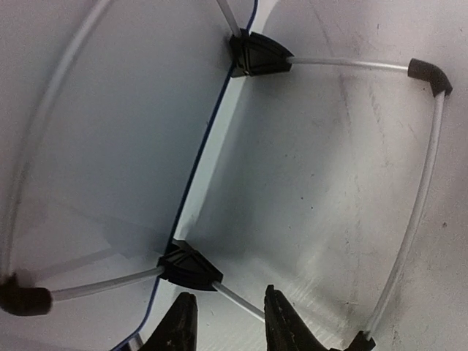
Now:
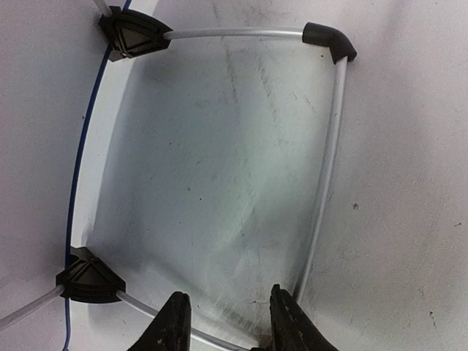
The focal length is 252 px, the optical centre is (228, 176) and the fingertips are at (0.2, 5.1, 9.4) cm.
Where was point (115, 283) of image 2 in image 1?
[212, 273]
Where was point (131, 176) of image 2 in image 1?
[243, 181]
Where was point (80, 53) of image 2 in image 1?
[208, 67]
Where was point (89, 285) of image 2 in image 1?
[189, 271]
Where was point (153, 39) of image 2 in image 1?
[277, 61]
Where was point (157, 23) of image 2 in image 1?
[281, 48]
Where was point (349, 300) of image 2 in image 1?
[431, 308]
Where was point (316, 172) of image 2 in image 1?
[415, 193]
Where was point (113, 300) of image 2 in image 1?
[209, 289]
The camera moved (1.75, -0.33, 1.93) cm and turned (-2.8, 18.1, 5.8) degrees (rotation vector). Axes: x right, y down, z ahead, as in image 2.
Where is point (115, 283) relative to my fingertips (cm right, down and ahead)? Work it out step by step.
In image 1: (212, 273)
Lens distortion: too large to triangulate
Estimated depth ≈ 13.2 cm
Right of the camera ≈ -6.8 cm
Down from the camera ≈ 6.4 cm
From the fingertips = (right, down, depth) - fingertips = (-6.8, 6.4, 13.2) - (0.2, 5.1, 9.4) = (-7.0, 1.3, 3.8) cm
Between the fingers? no
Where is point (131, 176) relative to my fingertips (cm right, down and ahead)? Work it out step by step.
In image 1: (243, 181)
Lens distortion: too large to triangulate
Estimated depth ≈ 15.3 cm
Right of the camera ≈ -6.2 cm
Down from the camera ≈ 0.0 cm
From the fingertips = (right, down, depth) - fingertips = (-6.2, 0.0, 15.3) - (0.2, 5.1, 9.4) = (-6.4, -5.1, 5.9) cm
Between the fingers? no
